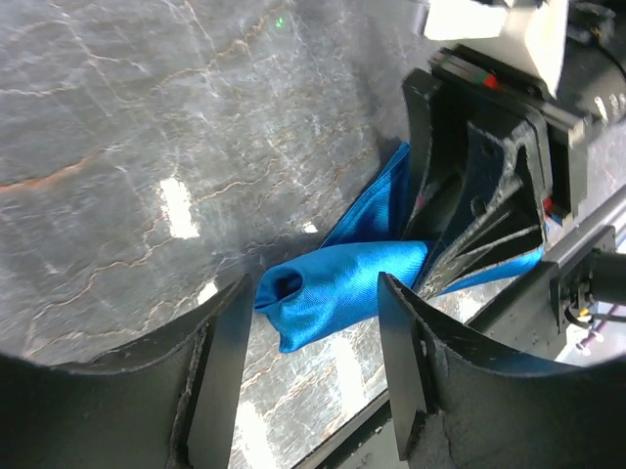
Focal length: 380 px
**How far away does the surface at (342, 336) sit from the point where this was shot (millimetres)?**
231

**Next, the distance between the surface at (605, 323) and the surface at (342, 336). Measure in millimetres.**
503

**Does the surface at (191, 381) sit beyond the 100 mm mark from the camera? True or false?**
False

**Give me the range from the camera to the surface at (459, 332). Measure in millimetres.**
88

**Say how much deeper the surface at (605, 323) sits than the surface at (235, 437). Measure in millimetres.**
348

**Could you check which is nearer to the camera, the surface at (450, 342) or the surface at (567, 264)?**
surface at (450, 342)

